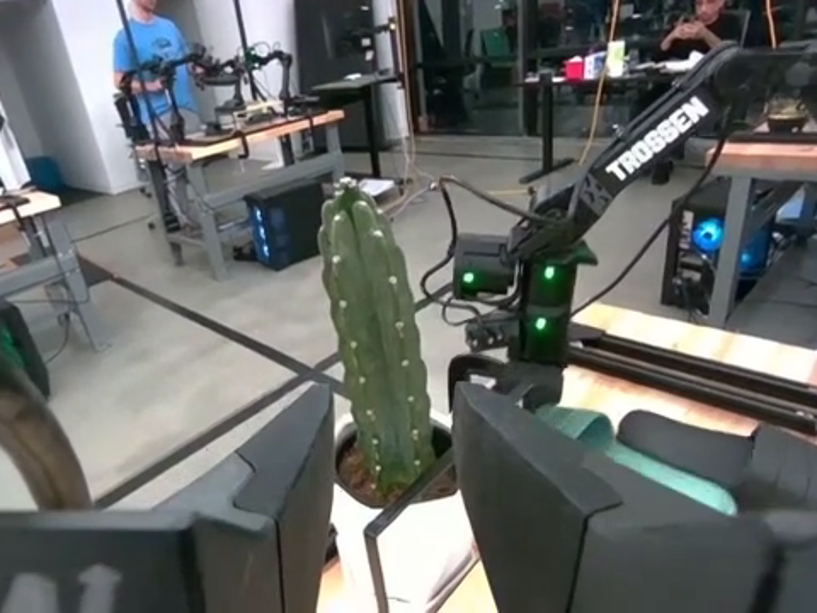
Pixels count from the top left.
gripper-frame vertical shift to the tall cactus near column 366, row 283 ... 0.06 meters down
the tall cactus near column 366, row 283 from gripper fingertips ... 0.28 meters
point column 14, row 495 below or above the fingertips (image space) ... below
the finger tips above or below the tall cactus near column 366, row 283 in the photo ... below
